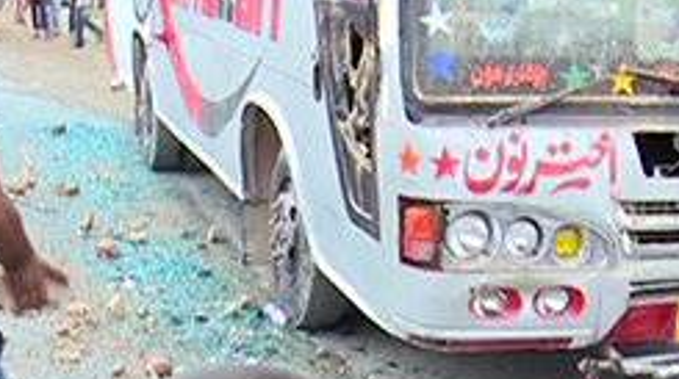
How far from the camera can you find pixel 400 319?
486 cm

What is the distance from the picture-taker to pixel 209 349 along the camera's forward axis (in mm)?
6138

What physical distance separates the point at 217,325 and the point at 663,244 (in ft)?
8.14

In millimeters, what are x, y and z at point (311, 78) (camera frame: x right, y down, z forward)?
(-119, -478, 5750)

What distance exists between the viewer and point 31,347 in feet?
20.0

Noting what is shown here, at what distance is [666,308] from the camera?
15.9ft

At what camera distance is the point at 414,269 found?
474 centimetres

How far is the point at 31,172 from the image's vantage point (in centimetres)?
992

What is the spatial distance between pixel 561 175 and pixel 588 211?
6.6 inches

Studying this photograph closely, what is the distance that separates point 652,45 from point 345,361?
2.12 metres

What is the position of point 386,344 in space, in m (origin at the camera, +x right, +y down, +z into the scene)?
(0.22, 0.72, 6.31)

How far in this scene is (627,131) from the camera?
468 cm

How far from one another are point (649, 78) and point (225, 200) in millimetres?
5036

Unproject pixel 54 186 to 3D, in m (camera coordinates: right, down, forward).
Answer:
(-2.03, -0.02, 9.58)

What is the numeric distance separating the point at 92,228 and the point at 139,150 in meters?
3.12

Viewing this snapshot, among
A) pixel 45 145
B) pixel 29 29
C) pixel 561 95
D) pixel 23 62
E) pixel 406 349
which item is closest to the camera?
pixel 561 95

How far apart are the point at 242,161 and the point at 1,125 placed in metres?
6.01

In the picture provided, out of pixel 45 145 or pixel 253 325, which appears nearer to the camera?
pixel 253 325

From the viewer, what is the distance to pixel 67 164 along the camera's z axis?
1066 cm

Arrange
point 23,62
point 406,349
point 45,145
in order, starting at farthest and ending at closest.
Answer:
point 23,62 → point 45,145 → point 406,349

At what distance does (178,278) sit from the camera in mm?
7344

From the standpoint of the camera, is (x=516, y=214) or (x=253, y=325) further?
(x=253, y=325)

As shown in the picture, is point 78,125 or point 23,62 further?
point 23,62
